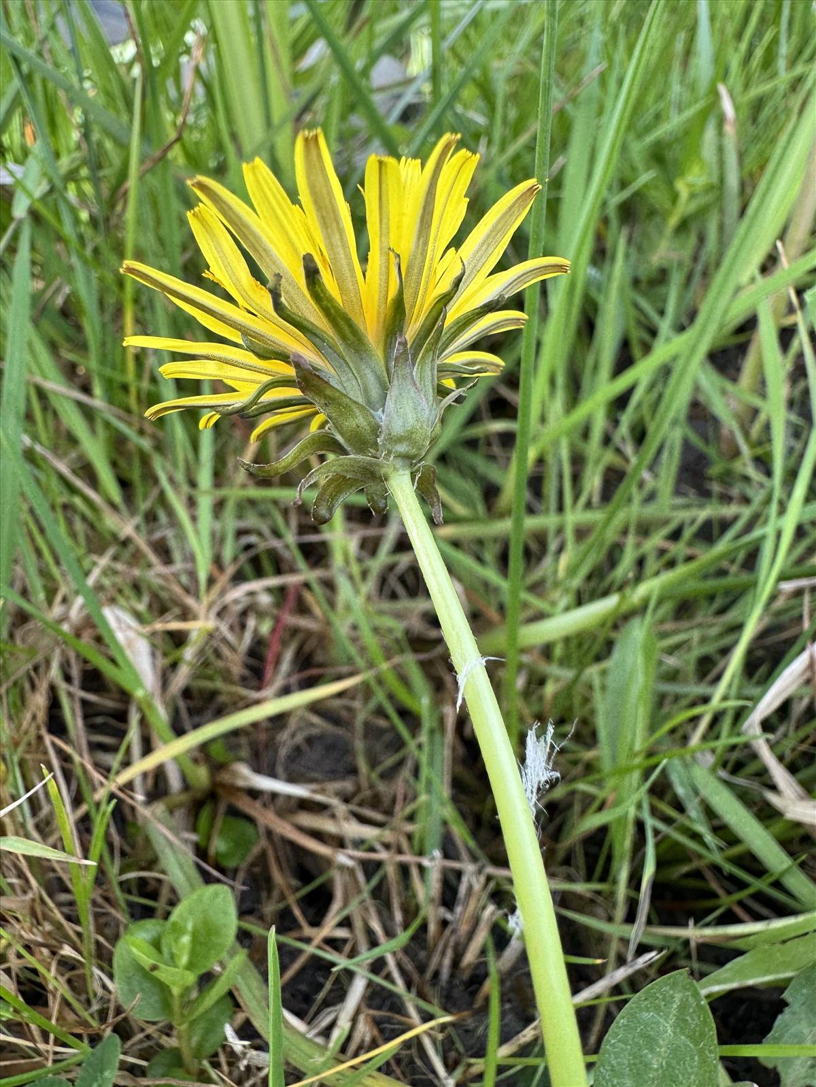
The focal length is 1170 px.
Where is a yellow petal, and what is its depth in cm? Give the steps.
Pixel: (330, 217)
Opposite edges: (304, 130), (362, 326)
Size in pixels = sqrt((362 - 304)^2 + (326 - 130)^2) = 204 px
Actual size ≈ 1.9 cm
Depth = focal length * actual size / size in pixels = 1170 * 1.9 / 204 = 10.9 cm
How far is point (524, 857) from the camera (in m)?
0.103
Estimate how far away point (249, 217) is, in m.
0.108
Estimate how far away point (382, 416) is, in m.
0.113
